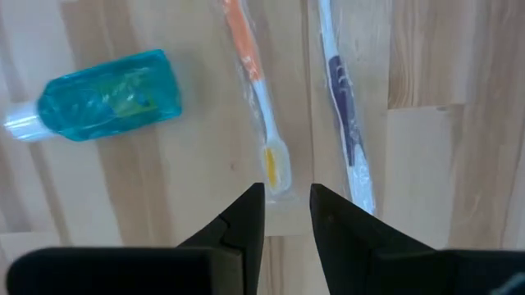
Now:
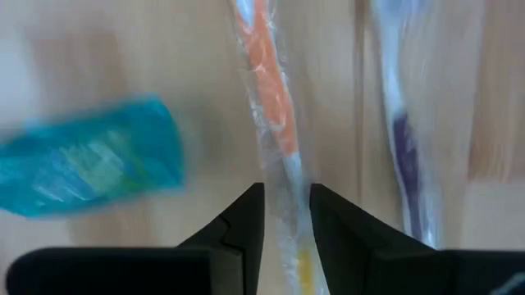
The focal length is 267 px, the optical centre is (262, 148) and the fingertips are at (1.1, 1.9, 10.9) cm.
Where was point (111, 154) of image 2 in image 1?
[130, 92]
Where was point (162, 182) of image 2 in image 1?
[167, 113]
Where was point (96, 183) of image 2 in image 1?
[121, 114]
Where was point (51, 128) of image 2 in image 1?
[80, 73]
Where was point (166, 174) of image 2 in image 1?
[170, 107]
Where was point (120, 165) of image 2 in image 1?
[137, 100]
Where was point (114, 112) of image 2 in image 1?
[128, 59]
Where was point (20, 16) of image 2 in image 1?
out of view
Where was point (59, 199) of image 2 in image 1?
[94, 128]
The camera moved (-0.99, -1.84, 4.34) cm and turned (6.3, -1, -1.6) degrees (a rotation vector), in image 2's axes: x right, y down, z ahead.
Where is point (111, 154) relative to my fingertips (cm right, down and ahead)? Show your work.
In image 1: (130, 92)
Lens distortion: small
With the camera's turn undone = (130, 92) rotated by (-6.3, 1, 1.6) degrees = (139, 119)
Parallax in y = 119 - 154 = -35 px
Pixels from centre = 119 - 148 = -29 px
Depth = (focal length * move down - pixels from centre * move ahead) / parallax = (267 * (-1.84) - (-29) * 4.34) / (-35) = (-491.28 - (-125.86)) / (-35) = -365.42 / (-35) = 10.4 cm
Right of the camera = (x - centre x) * depth / focal length = (111 - 262) * 10.4 / 267 = -5.9 cm
Down from the camera = (y - centre y) * depth / focal length = (154 - 148) * 10.4 / 267 = 0.2 cm
Offset = (right, down, depth) - fingertips = (-5.9, 0.2, 10.4) - (1.1, 1.9, 10.9) = (-7.0, -1.7, -0.5) cm
Between the fingers? no
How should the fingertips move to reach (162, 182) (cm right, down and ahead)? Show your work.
In image 1: (167, 113)
Lens distortion: small
With the camera's turn undone = (167, 113) rotated by (-6.3, 1, 1.6) degrees = (174, 140)
Parallax in y = 140 - 182 = -42 px
Pixels from centre = 140 - 148 = -8 px
Depth = (focal length * move down - pixels from centre * move ahead) / parallax = (267 * (-1.84) - (-8) * 4.34) / (-42) = (-491.28 - (-34.72)) / (-42) = -456.56 / (-42) = 10.9 cm
Right of the camera = (x - centre x) * depth / focal length = (162 - 262) * 10.9 / 267 = -4.1 cm
Down from the camera = (y - centre y) * depth / focal length = (182 - 148) * 10.9 / 267 = 1.4 cm
Offset = (right, down, depth) - fingertips = (-4.1, 1.4, 10.9) - (1.1, 1.9, 10.9) = (-5.2, -0.5, 0.0) cm
Between the fingers? no
